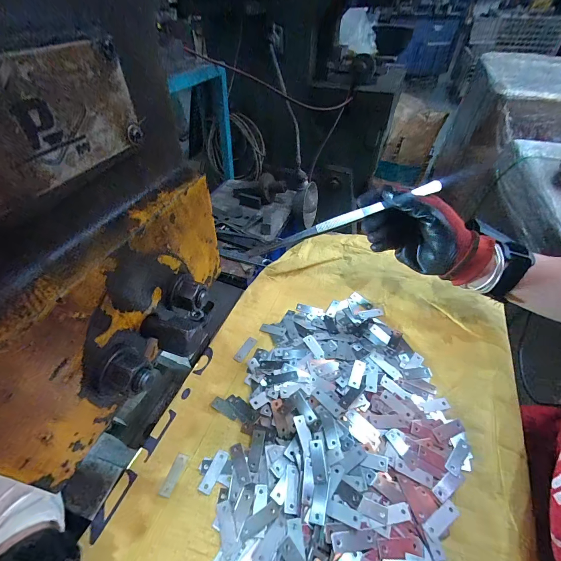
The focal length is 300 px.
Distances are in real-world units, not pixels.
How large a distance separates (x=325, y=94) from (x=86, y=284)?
3.535 ft

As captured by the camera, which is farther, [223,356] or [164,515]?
[223,356]

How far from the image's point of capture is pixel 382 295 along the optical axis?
0.42 metres

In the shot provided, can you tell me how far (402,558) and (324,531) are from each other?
62mm

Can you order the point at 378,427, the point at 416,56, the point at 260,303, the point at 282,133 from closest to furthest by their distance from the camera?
the point at 378,427 < the point at 260,303 < the point at 282,133 < the point at 416,56

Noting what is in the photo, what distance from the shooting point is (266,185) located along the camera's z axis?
957 millimetres

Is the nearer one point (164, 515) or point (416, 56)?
point (164, 515)

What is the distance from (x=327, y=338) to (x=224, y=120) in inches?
37.73

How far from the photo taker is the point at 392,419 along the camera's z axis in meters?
0.30

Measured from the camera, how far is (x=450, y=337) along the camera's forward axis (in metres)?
0.38

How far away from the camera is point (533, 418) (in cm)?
39.2

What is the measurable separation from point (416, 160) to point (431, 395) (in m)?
1.49

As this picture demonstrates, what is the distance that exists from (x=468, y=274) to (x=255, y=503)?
322 millimetres

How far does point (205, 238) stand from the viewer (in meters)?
0.21

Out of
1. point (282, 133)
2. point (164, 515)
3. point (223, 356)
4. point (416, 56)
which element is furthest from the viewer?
point (416, 56)

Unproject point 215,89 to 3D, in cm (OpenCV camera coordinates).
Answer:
(-20.3, -59.9, 92.5)

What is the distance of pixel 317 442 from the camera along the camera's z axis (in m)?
0.28

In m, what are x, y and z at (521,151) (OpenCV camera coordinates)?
(0.767, -0.409, 0.938)

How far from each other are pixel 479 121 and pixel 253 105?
968 mm

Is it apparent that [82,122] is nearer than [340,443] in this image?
Yes

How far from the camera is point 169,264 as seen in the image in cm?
18.1

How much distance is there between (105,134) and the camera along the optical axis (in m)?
0.13

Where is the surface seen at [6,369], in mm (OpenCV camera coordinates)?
(-97, 31, 105)
